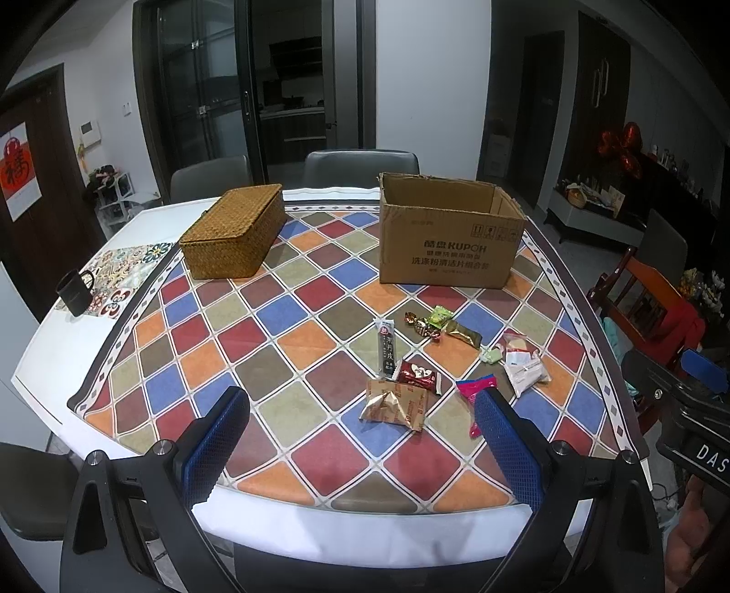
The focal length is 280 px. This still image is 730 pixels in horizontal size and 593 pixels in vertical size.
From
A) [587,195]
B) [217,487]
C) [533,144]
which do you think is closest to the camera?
[217,487]

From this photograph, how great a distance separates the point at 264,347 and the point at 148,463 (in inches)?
13.53

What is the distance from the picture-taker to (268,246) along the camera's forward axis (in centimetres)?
55.7

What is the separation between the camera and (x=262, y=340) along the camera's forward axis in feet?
1.30

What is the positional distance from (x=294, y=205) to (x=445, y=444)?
0.68 meters

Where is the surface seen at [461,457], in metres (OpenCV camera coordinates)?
(0.114, 0.167, 0.273)

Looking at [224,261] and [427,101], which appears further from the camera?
[427,101]

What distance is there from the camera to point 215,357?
1.222 ft

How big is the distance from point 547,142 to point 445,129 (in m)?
1.76

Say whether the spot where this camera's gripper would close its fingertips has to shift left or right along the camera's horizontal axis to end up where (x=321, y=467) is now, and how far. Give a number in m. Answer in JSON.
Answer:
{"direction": "left", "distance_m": 0.043}

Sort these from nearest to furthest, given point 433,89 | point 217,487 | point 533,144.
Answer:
point 217,487, point 433,89, point 533,144

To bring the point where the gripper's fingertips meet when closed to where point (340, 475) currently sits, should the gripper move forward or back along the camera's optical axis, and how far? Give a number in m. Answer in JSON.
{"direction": "forward", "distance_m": 0.134}

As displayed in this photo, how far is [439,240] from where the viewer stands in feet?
1.32

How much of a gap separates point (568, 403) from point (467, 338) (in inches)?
7.35

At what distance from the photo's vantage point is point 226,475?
0.26 meters

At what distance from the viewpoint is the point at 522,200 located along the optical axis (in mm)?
2598

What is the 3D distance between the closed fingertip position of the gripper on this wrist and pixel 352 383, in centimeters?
22.5

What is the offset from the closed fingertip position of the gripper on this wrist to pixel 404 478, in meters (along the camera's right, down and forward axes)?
(0.046, 0.146, 0.130)

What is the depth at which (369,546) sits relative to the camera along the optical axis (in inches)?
8.17

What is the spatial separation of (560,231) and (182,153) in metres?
3.19

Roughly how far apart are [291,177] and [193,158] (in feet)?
4.70

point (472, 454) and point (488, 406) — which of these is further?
point (472, 454)

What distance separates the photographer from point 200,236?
0.45 metres

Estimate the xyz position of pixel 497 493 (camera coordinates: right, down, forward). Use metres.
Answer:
(0.152, 0.204, 0.236)

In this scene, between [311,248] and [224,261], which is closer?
[224,261]

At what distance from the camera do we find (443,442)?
28.8 cm

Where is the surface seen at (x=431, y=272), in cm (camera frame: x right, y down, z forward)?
(11.5, -6.2, 45.1)
